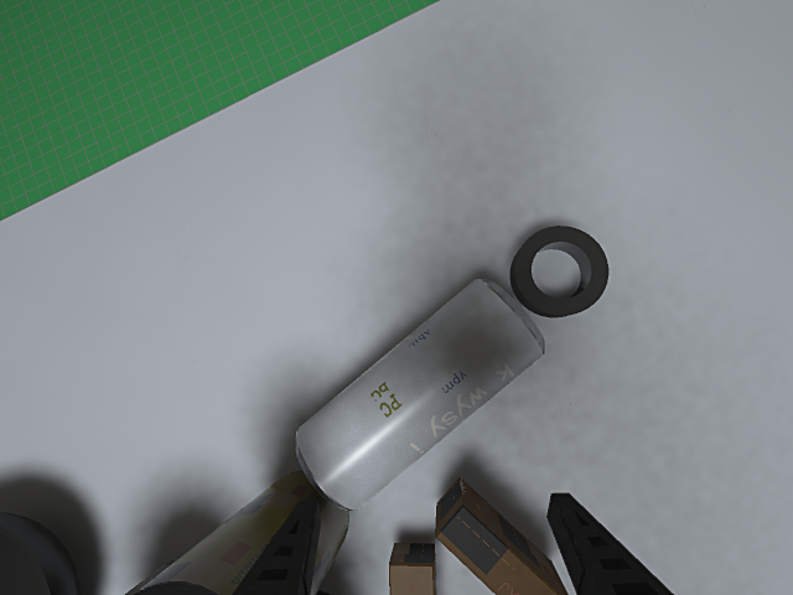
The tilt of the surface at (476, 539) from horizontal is 0°.
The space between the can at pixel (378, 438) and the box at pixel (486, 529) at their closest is 26mm.
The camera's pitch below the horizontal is 81°.
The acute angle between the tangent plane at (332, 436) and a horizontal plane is 24°.
